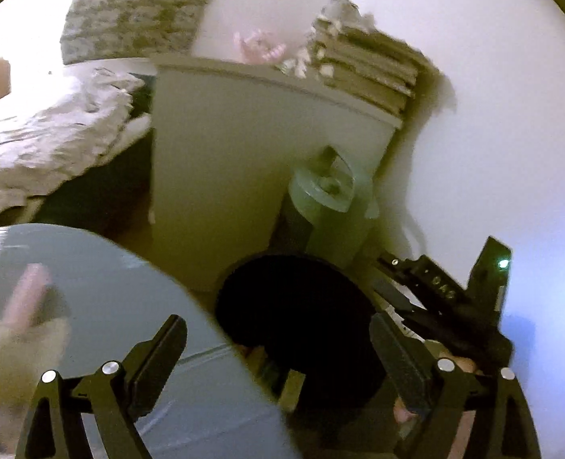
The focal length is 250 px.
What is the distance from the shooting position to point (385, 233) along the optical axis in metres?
0.58

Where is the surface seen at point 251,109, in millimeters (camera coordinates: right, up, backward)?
(-66, 263, -493)

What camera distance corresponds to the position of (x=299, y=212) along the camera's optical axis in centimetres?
46.2

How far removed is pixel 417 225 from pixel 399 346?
47.2 cm

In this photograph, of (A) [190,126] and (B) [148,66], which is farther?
(B) [148,66]

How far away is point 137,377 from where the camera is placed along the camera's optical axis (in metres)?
0.06

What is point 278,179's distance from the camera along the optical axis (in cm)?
60.1

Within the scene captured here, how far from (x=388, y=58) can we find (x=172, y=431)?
0.69 m

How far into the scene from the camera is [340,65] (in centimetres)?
46.7

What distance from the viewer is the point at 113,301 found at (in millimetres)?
183

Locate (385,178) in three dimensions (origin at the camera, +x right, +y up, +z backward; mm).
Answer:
(275, 141, -619)

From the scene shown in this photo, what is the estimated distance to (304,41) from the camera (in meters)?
1.24

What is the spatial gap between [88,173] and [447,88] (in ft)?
3.33

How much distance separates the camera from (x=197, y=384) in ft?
0.51

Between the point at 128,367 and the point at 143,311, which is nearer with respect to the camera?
the point at 128,367

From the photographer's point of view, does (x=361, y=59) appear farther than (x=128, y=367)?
Yes

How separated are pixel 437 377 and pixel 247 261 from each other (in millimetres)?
315
